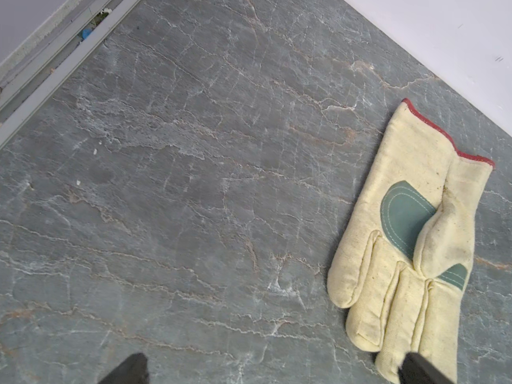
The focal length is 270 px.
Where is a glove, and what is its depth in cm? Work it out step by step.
Pixel: (400, 268)
Endpoints: (383, 376), (427, 120)
Size in pixels = sqrt((427 - 383)^2 + (376 - 120)^2) = 260 px
Physical size: about 24.8 cm
Distance = focal length * physical size / size in pixels = 270 * 24.8 / 260 = 25.8 cm
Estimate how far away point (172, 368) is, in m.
0.176
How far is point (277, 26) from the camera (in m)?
0.273
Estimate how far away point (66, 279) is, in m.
0.168
